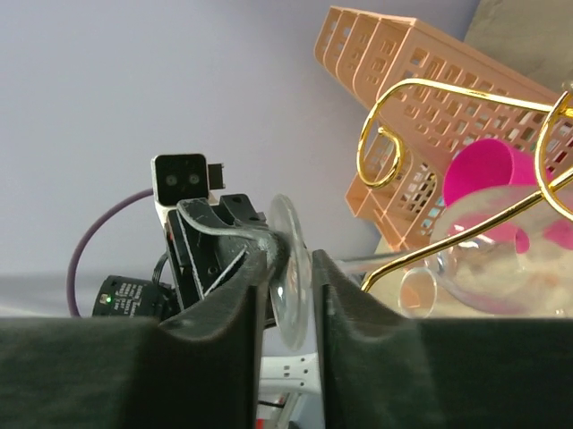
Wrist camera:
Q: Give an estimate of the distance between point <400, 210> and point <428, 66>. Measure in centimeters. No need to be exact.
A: 33 centimeters
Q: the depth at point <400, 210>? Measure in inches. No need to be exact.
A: 24 inches
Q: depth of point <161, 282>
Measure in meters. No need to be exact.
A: 0.30 meters
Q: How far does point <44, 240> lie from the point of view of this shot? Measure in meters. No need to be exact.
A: 0.69 meters
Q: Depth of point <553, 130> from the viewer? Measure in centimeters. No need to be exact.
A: 39 centimeters
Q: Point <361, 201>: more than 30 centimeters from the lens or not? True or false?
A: True
